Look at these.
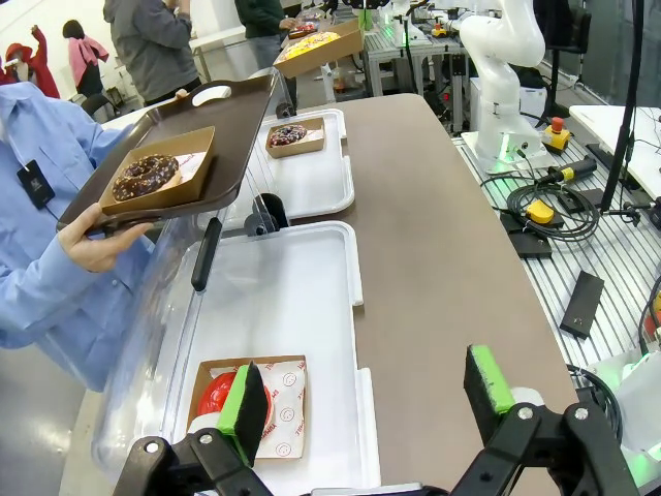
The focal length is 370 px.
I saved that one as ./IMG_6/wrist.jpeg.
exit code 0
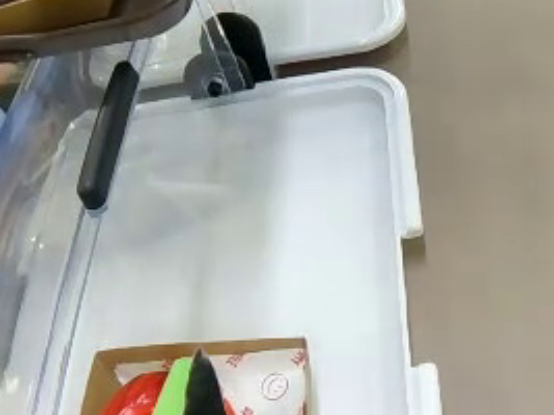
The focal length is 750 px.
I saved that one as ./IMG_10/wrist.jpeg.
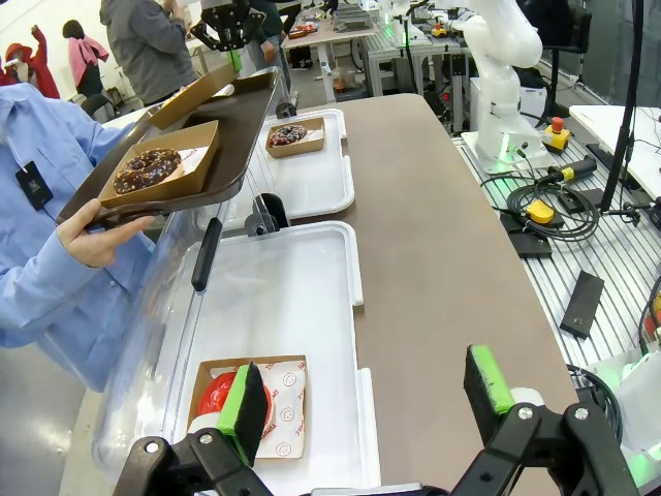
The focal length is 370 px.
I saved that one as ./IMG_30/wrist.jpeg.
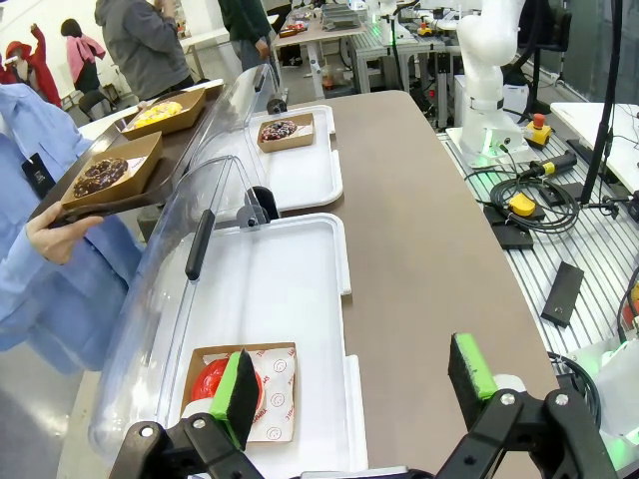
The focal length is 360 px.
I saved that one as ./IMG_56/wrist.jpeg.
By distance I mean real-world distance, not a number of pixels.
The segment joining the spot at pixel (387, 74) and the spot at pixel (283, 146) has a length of 92.9 inches.
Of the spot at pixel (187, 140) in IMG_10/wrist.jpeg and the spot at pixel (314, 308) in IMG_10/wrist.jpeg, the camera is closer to the spot at pixel (314, 308) in IMG_10/wrist.jpeg.
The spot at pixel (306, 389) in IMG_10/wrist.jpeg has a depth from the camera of 17.6 inches.
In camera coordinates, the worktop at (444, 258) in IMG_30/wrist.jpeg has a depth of 22.0 inches.
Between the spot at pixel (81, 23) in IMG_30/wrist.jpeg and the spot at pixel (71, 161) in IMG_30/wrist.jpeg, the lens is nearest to the spot at pixel (71, 161) in IMG_30/wrist.jpeg.
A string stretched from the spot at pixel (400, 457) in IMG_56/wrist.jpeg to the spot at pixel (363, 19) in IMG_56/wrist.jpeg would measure 102.4 inches.
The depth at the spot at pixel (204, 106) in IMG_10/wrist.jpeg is 24.9 inches.
